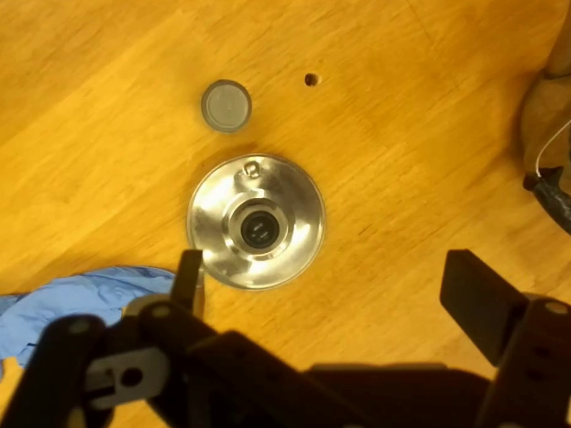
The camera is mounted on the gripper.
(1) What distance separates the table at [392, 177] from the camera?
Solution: 326 mm
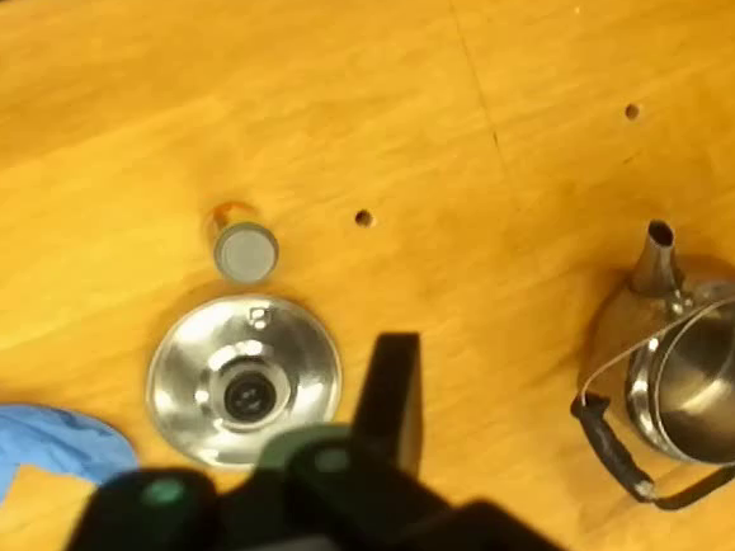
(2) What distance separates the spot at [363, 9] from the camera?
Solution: 461 mm
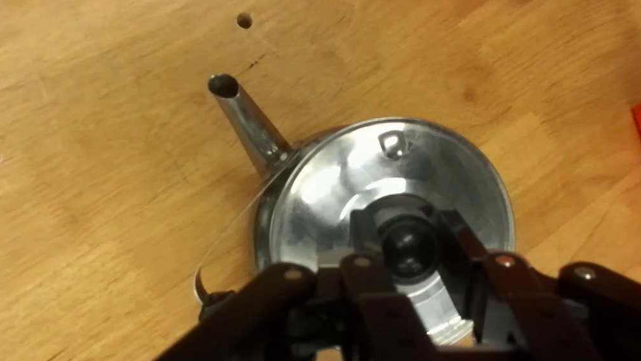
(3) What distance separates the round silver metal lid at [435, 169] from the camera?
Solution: 198 mm
